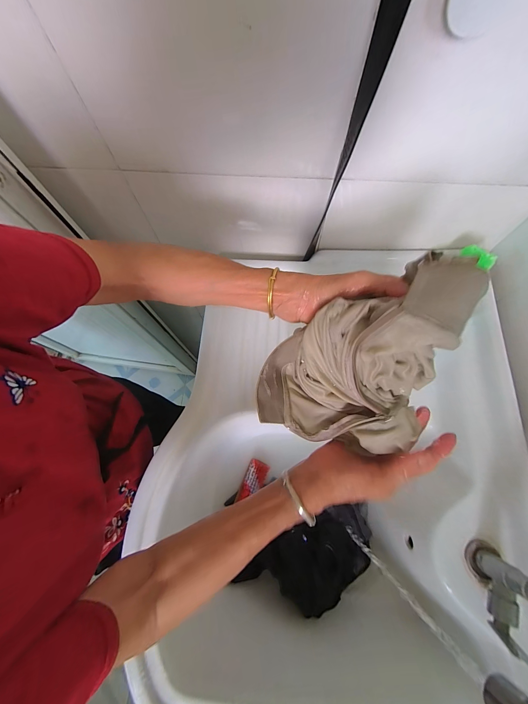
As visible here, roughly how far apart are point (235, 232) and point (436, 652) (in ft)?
2.57

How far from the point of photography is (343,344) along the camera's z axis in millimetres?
250

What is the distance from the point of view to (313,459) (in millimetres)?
301

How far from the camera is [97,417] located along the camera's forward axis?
14.12 inches

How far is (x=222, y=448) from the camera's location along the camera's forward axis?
588 millimetres

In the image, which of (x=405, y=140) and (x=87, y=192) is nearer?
(x=405, y=140)

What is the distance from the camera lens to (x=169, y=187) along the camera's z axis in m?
0.42

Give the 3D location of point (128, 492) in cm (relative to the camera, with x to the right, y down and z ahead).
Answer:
(-20.0, 20.7, 38.1)

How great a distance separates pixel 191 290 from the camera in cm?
30.7

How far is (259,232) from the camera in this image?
1.681 ft

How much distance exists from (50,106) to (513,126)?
576 millimetres

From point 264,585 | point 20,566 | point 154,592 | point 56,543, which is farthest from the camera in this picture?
point 264,585

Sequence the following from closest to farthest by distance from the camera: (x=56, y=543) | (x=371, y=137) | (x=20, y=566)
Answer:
(x=20, y=566) → (x=56, y=543) → (x=371, y=137)

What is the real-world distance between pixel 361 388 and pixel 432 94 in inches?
13.07

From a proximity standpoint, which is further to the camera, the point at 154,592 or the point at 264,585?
the point at 264,585

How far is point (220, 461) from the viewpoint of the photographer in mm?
582

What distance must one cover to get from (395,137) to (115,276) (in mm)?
381

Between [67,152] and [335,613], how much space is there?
2.925ft

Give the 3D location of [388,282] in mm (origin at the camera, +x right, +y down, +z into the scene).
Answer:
(122, -68, 253)

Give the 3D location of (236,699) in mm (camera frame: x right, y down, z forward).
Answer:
(-35, 449, 335)

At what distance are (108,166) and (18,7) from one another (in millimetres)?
154

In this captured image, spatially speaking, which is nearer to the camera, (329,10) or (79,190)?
(329,10)

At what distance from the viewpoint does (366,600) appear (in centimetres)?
50.3
